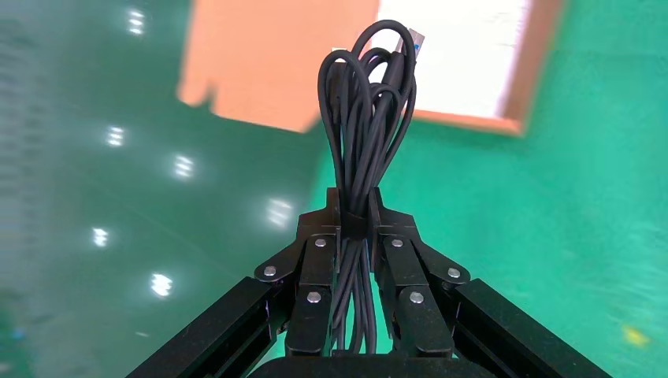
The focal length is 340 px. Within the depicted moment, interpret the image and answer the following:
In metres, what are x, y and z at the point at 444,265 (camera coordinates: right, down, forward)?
(0.035, 0.023, 0.111)

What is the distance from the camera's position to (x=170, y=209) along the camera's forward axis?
0.565 metres

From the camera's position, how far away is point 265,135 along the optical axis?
45.1cm

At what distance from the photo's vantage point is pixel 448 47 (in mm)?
334

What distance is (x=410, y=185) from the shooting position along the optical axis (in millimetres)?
364

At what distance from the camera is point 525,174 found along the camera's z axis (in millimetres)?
312

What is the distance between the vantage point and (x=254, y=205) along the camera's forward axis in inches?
18.52

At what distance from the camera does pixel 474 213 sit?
1.100ft

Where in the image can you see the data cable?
(366, 118)

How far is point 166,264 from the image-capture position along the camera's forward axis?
582mm

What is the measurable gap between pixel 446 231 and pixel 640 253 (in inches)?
6.06

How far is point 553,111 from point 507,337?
11.00 inches

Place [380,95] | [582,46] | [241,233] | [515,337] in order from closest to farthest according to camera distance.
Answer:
[515,337], [380,95], [582,46], [241,233]

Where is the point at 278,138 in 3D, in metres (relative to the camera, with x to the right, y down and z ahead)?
(-0.072, -0.071, 0.441)

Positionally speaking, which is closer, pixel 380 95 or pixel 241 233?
pixel 380 95

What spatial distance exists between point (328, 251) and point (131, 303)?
67.9 centimetres

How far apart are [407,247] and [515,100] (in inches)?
10.17

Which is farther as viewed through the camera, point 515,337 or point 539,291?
point 539,291
